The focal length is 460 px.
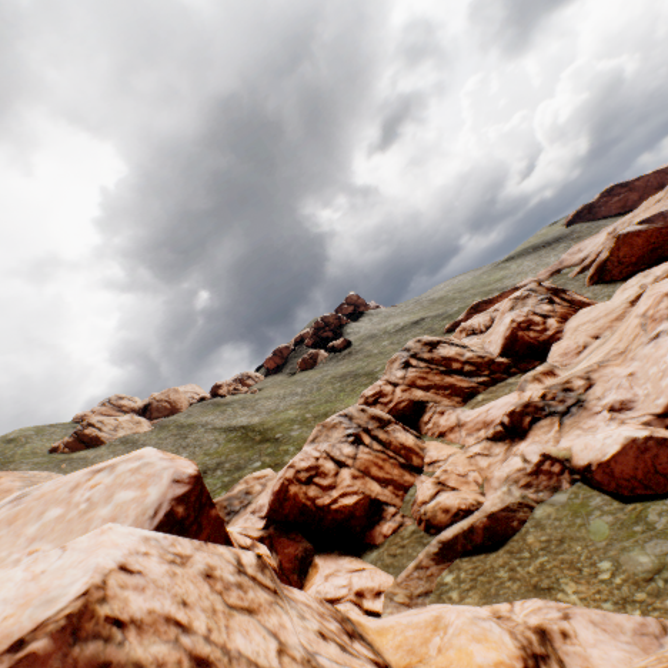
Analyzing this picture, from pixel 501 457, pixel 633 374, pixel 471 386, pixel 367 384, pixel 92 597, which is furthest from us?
pixel 367 384

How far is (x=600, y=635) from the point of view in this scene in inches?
540

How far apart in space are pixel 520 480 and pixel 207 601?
2455cm

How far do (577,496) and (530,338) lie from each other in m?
25.9

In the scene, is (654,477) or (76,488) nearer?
(76,488)

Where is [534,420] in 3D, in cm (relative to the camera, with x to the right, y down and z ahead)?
(1454, 639, 3334)

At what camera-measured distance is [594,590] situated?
19.7 meters

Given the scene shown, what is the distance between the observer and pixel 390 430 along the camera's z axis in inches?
1538

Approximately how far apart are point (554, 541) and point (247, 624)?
20.3 meters

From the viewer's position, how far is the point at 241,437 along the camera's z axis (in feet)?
211

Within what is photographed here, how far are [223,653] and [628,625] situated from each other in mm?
13311

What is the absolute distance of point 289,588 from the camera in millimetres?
13011

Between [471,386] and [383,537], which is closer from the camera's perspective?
[383,537]

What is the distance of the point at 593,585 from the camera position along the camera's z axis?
19937mm

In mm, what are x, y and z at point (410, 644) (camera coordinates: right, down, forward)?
(2269, 9304, 13393)

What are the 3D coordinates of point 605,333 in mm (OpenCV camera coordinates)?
(25129, 90, 42881)

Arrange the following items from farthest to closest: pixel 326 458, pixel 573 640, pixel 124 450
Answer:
1. pixel 124 450
2. pixel 326 458
3. pixel 573 640

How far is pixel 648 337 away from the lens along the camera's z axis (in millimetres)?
30798

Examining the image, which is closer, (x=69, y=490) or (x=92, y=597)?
(x=92, y=597)

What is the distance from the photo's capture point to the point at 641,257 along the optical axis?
59.0 meters

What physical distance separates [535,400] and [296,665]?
30512mm

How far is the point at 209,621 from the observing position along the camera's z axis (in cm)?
797

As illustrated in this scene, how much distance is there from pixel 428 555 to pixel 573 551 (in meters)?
7.54
